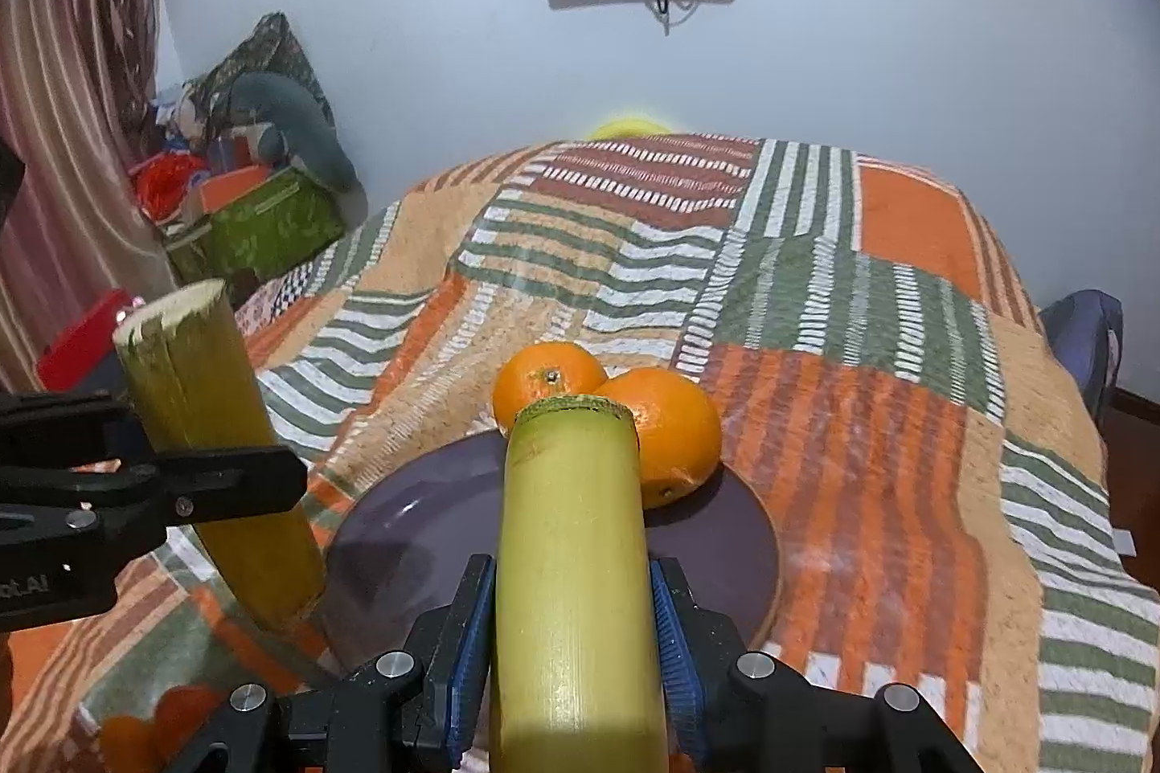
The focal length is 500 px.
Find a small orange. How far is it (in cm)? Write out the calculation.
Position in the image: (679, 428)
Edge pixels: (642, 368), (693, 490)
Span in pixels = √((693 − 642)² + (490 − 368)²) = 132 px
Physical span ≈ 5.7 cm
Depth = focal length × physical span ÷ span in pixels = 500 × 5.7 ÷ 132 = 21.6 cm
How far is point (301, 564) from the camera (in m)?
0.137
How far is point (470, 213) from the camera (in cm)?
38.3
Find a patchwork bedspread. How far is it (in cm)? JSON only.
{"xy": [916, 446], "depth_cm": 22.7}
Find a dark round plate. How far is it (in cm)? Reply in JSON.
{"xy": [403, 548], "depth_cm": 21.8}
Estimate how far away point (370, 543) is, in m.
0.216
